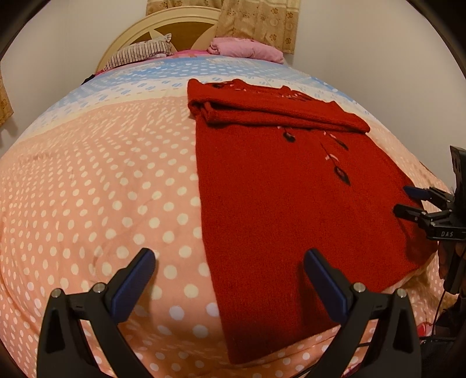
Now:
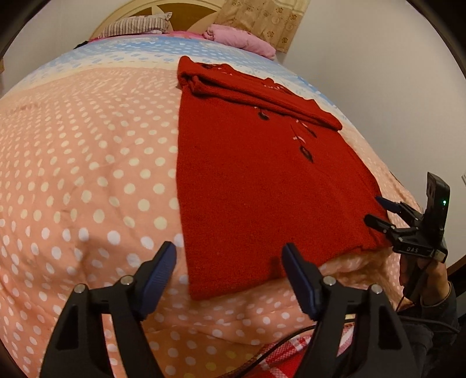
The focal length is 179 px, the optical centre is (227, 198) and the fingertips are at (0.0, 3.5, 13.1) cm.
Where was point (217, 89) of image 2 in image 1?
[232, 113]
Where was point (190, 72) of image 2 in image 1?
[200, 99]
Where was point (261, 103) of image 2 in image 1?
[283, 120]
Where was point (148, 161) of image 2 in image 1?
[169, 218]
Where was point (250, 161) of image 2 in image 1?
[283, 203]
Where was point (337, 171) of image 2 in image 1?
[375, 187]
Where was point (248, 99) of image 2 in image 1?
[269, 119]
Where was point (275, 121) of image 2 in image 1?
[302, 141]
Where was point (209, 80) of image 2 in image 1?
[223, 104]
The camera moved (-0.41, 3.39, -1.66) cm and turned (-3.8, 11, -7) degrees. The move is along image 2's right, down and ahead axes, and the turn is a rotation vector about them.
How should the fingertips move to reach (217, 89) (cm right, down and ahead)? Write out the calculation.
Match in image 1: (232, 113)
Lens distortion: too large to triangulate
Estimated depth ≈ 24.7 cm
Right of the camera ≈ -1.6 cm
Down from the camera ≈ -17.5 cm
Offset = (right, down, depth) - fingertips = (-1.6, -17.5, 24.7) - (0.0, 3.5, 13.1) = (-1.6, -21.0, 11.6) cm
Between the fingers? no
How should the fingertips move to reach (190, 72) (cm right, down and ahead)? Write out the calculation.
Match in image 1: (200, 99)
Lens distortion: too large to triangulate
Estimated depth ≈ 23.5 cm
Right of the camera ≈ -6.1 cm
Down from the camera ≈ -20.6 cm
Offset = (right, down, depth) - fingertips = (-6.1, -20.6, 23.5) - (0.0, 3.5, 13.1) = (-6.1, -24.1, 10.4) cm
Between the fingers? no
